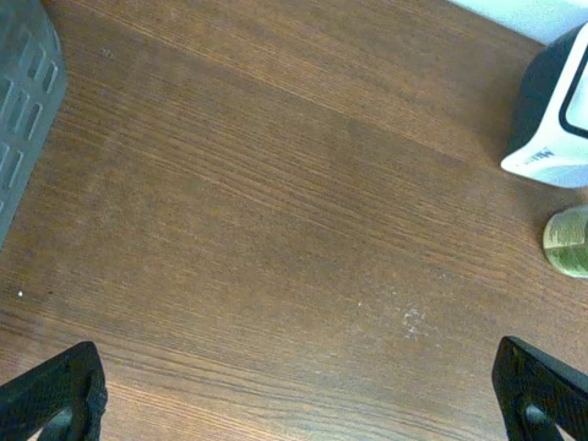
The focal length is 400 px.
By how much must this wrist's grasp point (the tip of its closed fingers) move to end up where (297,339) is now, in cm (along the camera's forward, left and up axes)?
(24.8, -0.2, -6.9)

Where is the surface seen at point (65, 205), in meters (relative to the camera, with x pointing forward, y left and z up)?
(0.329, 0.188, 0.013)

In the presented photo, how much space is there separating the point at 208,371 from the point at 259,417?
0.188 ft

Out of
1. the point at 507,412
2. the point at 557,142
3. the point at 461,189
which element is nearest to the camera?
the point at 507,412

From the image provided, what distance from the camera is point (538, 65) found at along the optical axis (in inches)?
14.10

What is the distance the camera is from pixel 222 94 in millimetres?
354

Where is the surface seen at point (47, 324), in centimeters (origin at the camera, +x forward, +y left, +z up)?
(31.9, 19.7, -8.3)

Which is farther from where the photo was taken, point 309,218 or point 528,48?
point 528,48

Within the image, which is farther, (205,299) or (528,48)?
(528,48)

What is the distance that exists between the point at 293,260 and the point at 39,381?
0.278 meters

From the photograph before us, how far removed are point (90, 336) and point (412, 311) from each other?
0.274 meters

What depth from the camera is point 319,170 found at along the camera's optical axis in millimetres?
359

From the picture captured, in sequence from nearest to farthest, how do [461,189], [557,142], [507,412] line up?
[507,412]
[557,142]
[461,189]

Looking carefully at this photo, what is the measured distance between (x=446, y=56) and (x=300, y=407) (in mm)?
353

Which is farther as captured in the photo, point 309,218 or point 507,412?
point 309,218

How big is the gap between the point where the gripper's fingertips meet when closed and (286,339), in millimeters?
256

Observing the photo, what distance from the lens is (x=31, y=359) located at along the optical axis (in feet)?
1.036

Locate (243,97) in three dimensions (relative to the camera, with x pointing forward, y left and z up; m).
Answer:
(0.356, 0.045, 0.110)

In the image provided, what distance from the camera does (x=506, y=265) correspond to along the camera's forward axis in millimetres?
373

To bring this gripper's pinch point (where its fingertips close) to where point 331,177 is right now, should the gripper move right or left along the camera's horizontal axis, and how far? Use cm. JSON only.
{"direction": "right", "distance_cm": 3.3}

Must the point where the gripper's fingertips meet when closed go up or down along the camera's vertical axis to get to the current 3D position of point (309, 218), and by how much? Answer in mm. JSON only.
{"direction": "up", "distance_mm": 35}

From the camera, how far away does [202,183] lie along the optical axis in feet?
1.132

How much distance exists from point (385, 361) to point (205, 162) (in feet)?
0.776

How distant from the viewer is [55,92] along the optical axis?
316 millimetres

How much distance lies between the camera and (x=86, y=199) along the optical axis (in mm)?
332

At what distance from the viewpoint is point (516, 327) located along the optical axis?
1.210 feet

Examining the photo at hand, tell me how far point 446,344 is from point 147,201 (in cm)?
29.4
